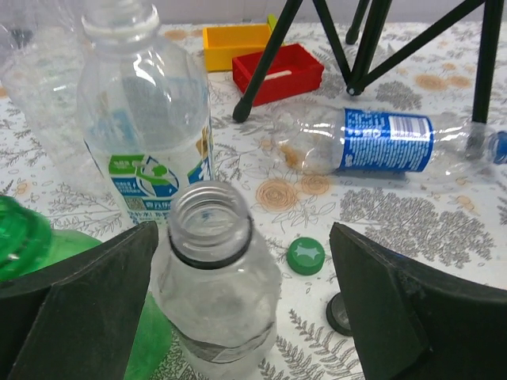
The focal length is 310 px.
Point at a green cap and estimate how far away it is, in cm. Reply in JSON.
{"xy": [305, 255], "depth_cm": 24.5}
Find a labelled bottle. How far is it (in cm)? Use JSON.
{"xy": [319, 138], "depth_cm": 28.6}
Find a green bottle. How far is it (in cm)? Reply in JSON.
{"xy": [30, 245], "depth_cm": 10.0}
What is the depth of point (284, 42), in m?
0.48
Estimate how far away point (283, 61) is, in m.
0.42
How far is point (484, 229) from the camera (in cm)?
27.2
